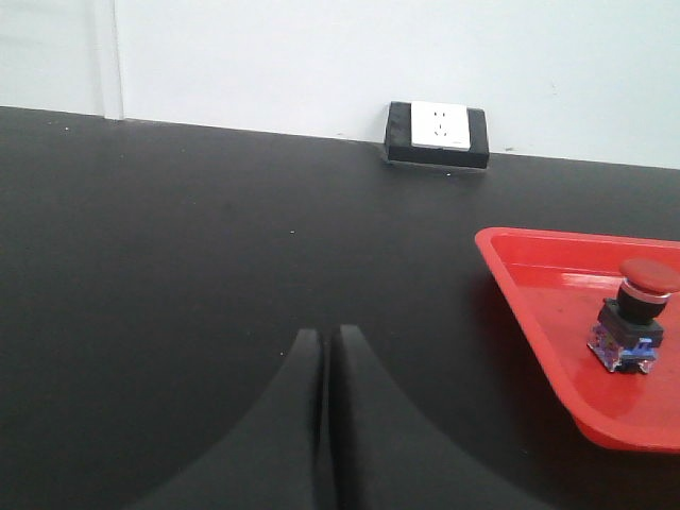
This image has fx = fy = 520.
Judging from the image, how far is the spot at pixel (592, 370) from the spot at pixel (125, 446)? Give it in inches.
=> That's roughly 12.2 in.
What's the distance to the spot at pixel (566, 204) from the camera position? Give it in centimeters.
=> It's roughly 67.8 cm from the lens.
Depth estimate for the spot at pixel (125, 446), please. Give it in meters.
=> 0.287 m.
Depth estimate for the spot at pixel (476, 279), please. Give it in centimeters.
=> Roughly 47.9 cm from the viewpoint.
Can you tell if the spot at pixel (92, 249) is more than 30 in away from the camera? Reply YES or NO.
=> NO
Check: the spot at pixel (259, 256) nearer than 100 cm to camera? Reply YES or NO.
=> YES
